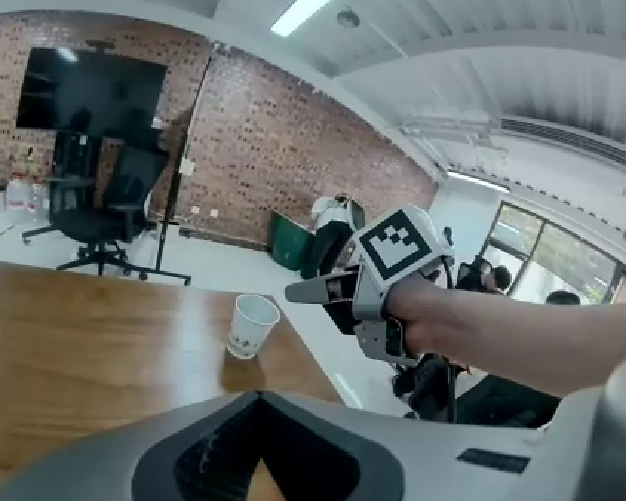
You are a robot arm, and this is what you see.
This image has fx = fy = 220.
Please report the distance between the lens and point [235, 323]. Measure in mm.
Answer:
About 317 mm from the camera.
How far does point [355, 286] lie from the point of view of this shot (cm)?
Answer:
Looks like 24.9 cm.
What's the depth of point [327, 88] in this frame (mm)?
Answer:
Its depth is about 2913 mm.
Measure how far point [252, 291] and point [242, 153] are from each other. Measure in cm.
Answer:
That's roughly 177.5 cm.
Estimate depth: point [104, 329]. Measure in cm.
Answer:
Point [104, 329] sits about 23.2 cm away.
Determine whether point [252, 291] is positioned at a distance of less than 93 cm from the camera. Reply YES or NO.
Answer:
NO
